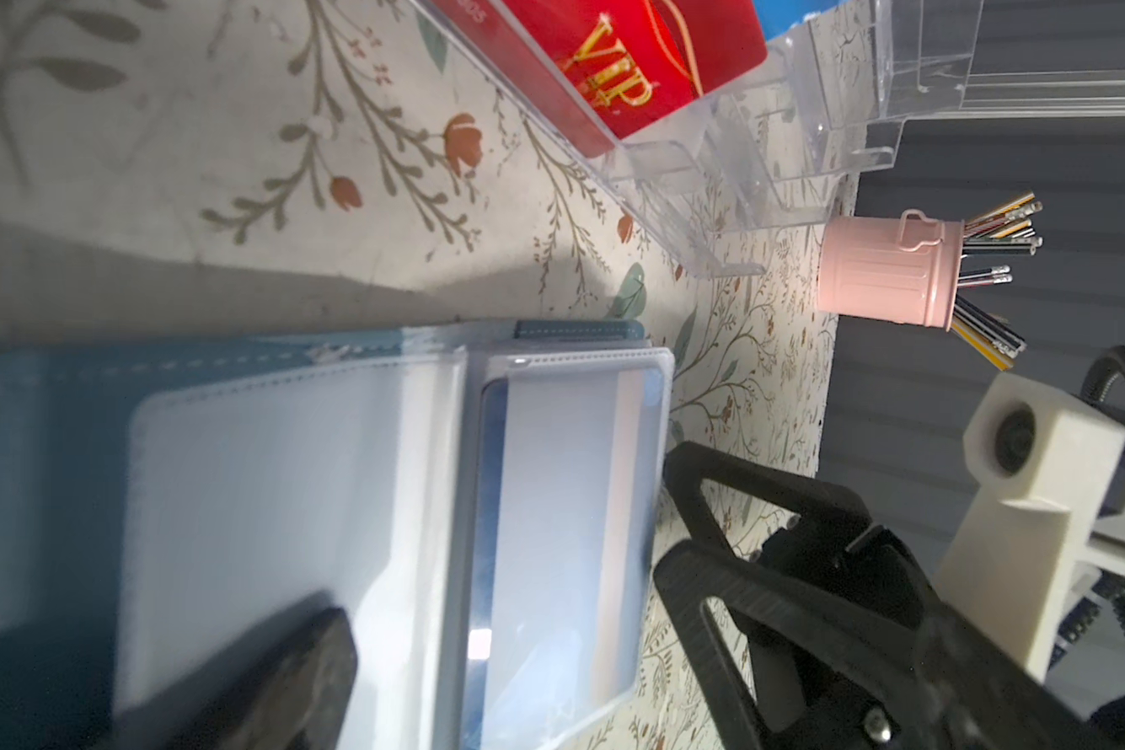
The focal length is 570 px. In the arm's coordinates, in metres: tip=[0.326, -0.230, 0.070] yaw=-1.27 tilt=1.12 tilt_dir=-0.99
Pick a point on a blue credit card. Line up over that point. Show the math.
Blue credit card: pixel (559, 526)
Where the gripper would land: (435, 567)
Offset right in the image ≈ 0.027 m
Offset up in the image ≈ -0.003 m
Image right, in the arm's axes = (cos(yaw), sin(yaw)) = (cos(-1.27), sin(-1.27)) = (0.296, -0.955)
Image up, in the arm's axes = (-sin(yaw), cos(yaw)) = (0.955, 0.296)
Move = offset right × image right + offset up × image up = 0.027 × (0.296, -0.955) + (-0.003) × (0.955, 0.296) = (0.005, -0.027) m
New position = tip + move = (0.326, -0.230) + (0.005, -0.027) = (0.331, -0.257) m
Length of the move = √(0.005² + (-0.027)²) = 0.027 m
Lined up before moving (within 0.02 m)? 0.027 ≥ 0.02, so no
